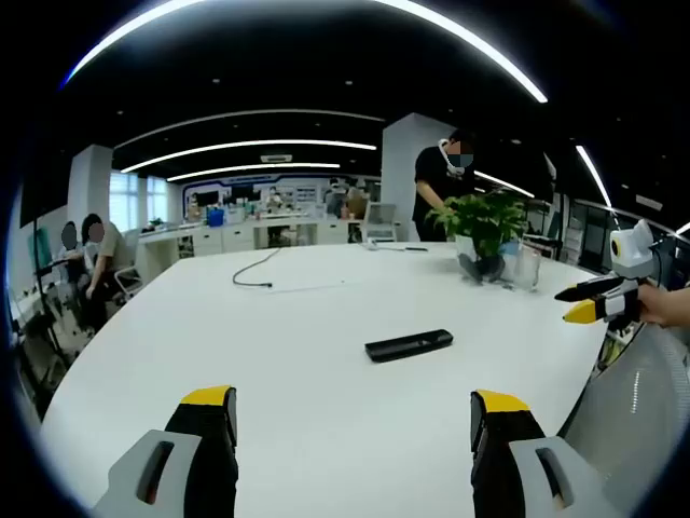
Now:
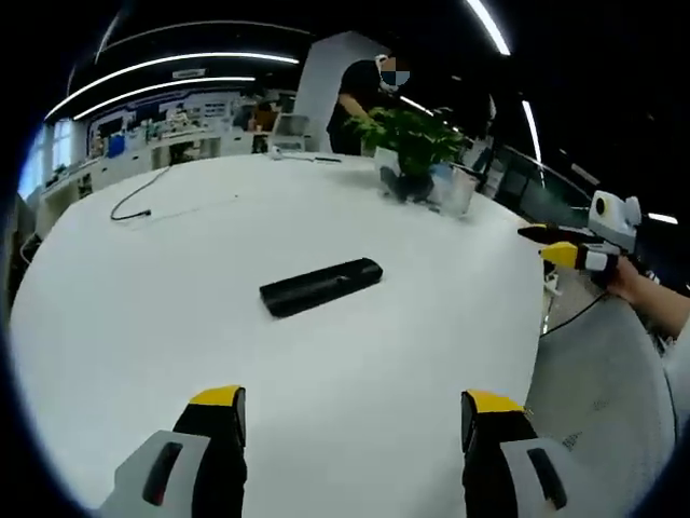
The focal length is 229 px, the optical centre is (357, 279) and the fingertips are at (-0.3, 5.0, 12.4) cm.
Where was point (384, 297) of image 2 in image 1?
[454, 357]
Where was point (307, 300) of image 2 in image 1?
[398, 354]
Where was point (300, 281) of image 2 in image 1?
[393, 342]
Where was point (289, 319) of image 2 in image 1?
[384, 365]
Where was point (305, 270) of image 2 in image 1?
[397, 336]
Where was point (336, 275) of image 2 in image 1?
[420, 339]
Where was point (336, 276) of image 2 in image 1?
[419, 340]
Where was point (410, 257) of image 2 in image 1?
[479, 328]
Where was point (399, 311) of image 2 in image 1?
[464, 365]
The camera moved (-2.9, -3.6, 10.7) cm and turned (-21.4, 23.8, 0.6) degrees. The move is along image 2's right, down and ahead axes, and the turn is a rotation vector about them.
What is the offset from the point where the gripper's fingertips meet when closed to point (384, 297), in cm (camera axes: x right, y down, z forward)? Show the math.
Match in image 1: (454, 357)
Lens distortion: too large to triangulate
Depth ~ 26.9 cm
Right of the camera = (x - centre x) * depth / focal length = (384 - 357) * 26.9 / 229 = 3.2 cm
Down from the camera = (y - centre y) * depth / focal length = (297 - 279) * 26.9 / 229 = 2.1 cm
From the fingertips = (right, down, depth) - fingertips = (3.2, 2.1, 26.9) - (-0.3, 5.0, 12.4) = (3.5, -2.9, 14.5) cm
Would closing now pinch that exact spot? no
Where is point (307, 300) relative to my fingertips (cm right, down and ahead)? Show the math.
Match in image 1: (398, 354)
Lens distortion: too large to triangulate
Depth ~ 22.7 cm
Right of the camera = (x - centre x) * depth / focal length = (307 - 357) * 22.7 / 229 = -5.0 cm
Down from the camera = (y - centre y) * depth / focal length = (300 - 279) * 22.7 / 229 = 2.1 cm
From the fingertips = (right, down, depth) - fingertips = (-5.0, 2.1, 22.7) - (-0.3, 5.0, 12.4) = (-4.7, -2.9, 10.3) cm
Would closing now pinch that exact spot? no
